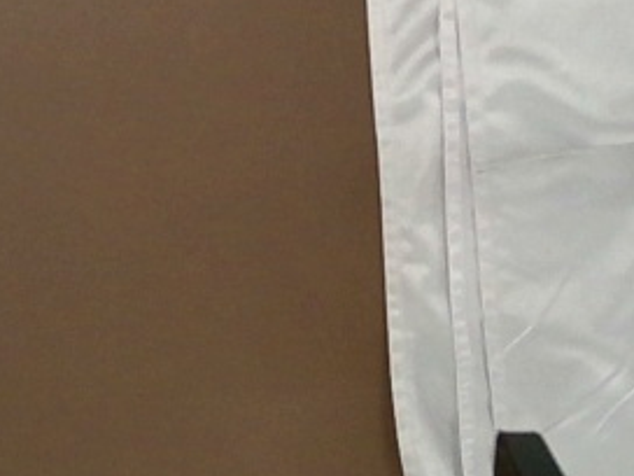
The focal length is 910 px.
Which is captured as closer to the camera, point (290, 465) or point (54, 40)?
point (54, 40)

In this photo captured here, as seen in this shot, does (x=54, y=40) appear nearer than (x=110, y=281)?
Yes

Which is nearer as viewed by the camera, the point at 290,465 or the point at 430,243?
the point at 430,243

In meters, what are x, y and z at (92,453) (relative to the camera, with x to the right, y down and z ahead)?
(-0.157, 0.149, 0.645)

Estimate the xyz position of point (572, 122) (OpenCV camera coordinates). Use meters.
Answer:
(0.159, -0.073, 0.565)

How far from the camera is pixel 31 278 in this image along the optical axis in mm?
604

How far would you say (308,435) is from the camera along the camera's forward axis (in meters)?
0.639

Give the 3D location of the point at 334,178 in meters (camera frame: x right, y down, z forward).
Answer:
(0.011, -0.039, 0.580)

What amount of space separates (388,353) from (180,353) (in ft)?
0.457

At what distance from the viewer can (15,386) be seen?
629 mm

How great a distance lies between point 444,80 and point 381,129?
0.163 feet

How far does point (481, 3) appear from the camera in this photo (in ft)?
1.780

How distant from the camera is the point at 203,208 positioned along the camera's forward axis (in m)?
0.588

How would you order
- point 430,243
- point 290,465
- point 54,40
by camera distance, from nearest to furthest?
point 54,40 < point 430,243 < point 290,465

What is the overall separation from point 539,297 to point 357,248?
12.2 centimetres

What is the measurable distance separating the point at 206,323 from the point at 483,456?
0.682 ft

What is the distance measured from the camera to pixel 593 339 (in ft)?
1.998

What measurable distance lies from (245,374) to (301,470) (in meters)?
0.081

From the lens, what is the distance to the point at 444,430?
0.632 m

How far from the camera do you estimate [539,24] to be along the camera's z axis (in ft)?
1.793

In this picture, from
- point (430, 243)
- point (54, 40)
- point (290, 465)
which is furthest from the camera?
point (290, 465)

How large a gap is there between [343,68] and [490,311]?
0.610ft

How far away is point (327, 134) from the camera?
57.1cm
